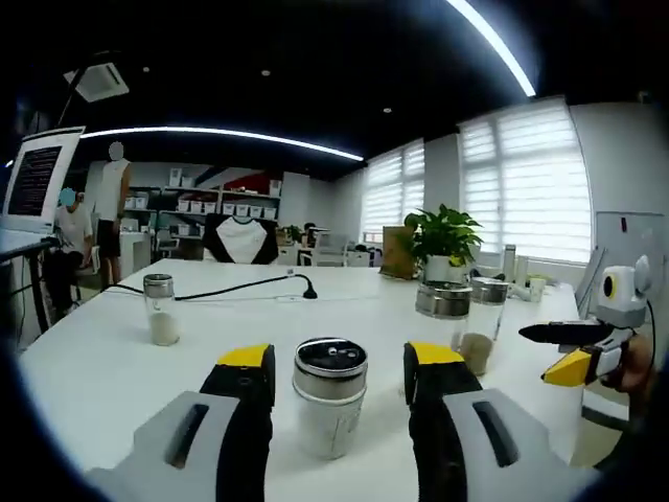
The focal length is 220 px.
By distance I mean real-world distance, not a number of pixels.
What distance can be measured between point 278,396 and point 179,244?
5.018 meters

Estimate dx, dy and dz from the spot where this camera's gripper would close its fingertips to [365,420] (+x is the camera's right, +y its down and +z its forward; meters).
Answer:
(0.023, 0.099, 0.023)

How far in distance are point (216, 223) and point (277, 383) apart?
44.65 inches

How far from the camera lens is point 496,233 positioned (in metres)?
1.980

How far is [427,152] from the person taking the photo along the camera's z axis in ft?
9.427

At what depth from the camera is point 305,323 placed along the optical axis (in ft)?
1.231

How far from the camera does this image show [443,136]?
2.585 metres

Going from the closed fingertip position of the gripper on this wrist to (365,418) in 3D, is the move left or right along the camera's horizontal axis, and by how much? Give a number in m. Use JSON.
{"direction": "right", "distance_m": 0.023}

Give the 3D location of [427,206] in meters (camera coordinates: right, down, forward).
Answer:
(1.196, -0.595, 2.899)

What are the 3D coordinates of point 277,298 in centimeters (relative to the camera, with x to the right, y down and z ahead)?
(-15.5, 11.9, 50.4)

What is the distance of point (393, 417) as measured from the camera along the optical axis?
151 millimetres

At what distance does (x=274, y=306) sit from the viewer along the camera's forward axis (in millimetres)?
443

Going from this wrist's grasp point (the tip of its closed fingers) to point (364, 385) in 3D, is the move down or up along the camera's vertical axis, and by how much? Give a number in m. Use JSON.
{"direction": "down", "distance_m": 0.034}

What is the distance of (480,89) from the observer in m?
1.703

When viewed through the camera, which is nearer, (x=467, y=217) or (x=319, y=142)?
(x=467, y=217)

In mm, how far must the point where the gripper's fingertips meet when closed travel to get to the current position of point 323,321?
286

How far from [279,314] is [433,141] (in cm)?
324.1

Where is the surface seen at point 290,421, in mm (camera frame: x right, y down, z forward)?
(-43, 144, 137)

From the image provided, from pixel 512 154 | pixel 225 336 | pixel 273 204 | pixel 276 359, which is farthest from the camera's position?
pixel 273 204

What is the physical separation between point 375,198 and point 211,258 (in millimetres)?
3500

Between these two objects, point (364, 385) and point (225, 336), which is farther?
point (225, 336)

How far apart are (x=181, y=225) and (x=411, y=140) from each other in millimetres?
4894

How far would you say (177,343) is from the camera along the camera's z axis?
8.22 inches

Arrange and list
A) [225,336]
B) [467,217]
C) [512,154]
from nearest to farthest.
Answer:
[225,336] → [467,217] → [512,154]

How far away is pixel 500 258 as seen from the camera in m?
1.875

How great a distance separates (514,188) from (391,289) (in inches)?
82.85
